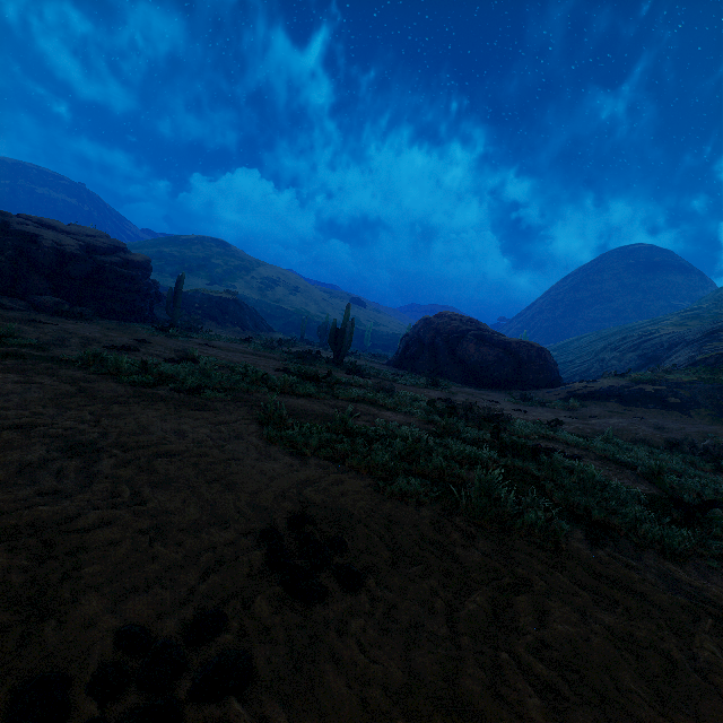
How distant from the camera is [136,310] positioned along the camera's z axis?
811 inches

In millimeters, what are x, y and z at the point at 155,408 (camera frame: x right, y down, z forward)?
(-2816, 640, 4938)

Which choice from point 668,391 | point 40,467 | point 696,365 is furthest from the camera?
point 696,365

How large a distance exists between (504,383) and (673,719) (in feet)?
67.9

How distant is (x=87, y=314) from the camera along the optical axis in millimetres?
15438

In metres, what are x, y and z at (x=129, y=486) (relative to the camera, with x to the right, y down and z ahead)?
(-1.81, 0.97, 2.81)

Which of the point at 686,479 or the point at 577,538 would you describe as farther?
the point at 686,479

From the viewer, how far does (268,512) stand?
2834 millimetres

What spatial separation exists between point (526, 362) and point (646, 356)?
21132 mm

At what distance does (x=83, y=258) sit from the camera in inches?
696

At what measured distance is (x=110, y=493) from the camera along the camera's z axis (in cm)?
263

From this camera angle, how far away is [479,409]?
833 cm

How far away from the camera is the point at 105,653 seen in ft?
4.77

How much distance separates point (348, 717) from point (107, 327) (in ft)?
53.7

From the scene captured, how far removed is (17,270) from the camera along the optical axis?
52.0 feet

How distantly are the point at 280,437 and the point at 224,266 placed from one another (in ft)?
247

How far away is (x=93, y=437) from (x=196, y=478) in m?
1.27

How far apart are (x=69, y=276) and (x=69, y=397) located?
16.3 metres

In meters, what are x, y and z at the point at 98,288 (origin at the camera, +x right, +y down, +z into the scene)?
(-13.31, -3.69, 18.31)

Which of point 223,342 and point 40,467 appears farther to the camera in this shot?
point 223,342

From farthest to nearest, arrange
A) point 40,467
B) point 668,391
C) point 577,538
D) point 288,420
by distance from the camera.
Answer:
point 668,391 → point 288,420 → point 577,538 → point 40,467

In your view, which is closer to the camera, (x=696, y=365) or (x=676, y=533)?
(x=676, y=533)

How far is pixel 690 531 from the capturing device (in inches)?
157
